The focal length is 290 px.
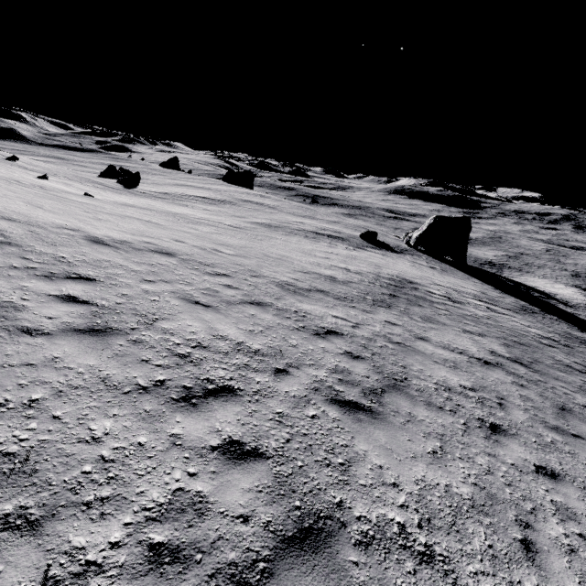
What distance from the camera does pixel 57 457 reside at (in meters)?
2.78

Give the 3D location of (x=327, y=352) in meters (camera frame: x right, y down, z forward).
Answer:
(0.81, 1.41, 6.90)

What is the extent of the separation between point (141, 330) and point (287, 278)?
7.51 metres

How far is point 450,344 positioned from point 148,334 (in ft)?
32.4

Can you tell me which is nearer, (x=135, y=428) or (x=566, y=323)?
(x=135, y=428)

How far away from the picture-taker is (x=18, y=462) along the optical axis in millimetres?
2621

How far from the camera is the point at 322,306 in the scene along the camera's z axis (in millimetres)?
10047

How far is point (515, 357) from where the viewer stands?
37.2 feet

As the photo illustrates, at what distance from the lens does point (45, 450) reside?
9.17ft

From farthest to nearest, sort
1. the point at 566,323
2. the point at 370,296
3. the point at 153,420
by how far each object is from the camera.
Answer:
1. the point at 566,323
2. the point at 370,296
3. the point at 153,420

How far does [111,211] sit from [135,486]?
1489cm

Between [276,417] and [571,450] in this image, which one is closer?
[276,417]

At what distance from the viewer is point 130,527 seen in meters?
2.51

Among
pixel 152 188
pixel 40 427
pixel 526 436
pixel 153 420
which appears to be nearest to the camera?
pixel 40 427

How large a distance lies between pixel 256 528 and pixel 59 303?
4753 millimetres

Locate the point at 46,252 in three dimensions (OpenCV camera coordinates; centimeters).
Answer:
(-571, -94, 678)

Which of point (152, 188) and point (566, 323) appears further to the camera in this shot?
point (152, 188)

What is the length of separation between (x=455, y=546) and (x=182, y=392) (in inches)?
154

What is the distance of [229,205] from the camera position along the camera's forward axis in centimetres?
4047

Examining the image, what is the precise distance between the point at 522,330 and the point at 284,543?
18.7 metres

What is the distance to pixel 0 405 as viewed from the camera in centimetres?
302

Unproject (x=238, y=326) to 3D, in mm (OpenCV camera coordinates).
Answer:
(-1226, 752, 6594)

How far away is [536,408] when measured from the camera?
7.83 m
